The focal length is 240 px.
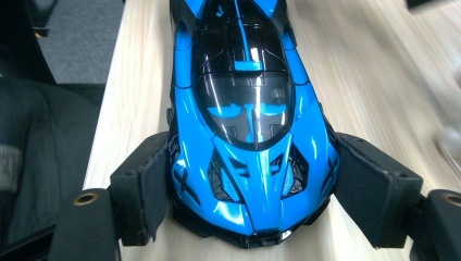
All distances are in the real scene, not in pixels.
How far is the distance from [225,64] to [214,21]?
23 millimetres

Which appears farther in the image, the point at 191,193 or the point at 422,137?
the point at 422,137

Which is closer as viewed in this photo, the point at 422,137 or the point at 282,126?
the point at 282,126

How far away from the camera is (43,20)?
0.890 m

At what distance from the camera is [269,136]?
0.080m

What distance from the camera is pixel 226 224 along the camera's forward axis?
7.3 centimetres

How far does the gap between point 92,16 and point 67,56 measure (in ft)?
0.713

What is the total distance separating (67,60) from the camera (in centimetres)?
82.1

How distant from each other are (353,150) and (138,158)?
6.9cm

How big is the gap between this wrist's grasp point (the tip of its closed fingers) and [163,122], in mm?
46

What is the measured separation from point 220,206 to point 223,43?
6.0cm

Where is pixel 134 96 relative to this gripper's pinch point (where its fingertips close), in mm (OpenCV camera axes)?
(-61, -27, 15)

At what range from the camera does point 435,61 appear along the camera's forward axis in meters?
0.162

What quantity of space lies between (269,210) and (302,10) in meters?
0.156

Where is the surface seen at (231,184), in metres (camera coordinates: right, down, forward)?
(0.001, 0.017, 0.076)

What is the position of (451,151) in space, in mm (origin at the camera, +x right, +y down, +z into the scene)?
(121, 11, 128)

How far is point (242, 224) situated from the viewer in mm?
73

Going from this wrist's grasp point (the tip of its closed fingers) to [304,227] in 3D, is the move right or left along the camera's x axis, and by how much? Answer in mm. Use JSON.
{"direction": "right", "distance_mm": 24}

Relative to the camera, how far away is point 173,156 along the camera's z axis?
8.1cm

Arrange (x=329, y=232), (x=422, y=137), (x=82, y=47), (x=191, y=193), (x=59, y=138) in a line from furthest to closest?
(x=82, y=47), (x=59, y=138), (x=422, y=137), (x=329, y=232), (x=191, y=193)

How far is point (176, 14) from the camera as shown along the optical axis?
10.8 cm

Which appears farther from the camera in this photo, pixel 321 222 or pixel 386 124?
pixel 386 124

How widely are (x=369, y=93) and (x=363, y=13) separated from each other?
7.9 cm

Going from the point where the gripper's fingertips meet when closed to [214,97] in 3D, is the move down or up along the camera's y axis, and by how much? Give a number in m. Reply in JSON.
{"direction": "up", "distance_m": 0.020}

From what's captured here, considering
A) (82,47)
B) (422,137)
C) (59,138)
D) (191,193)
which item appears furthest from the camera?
(82,47)

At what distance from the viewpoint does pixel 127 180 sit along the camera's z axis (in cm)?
6.1

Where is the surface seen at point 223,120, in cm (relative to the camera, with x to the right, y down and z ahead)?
(-0.2, -0.3, 8.1)
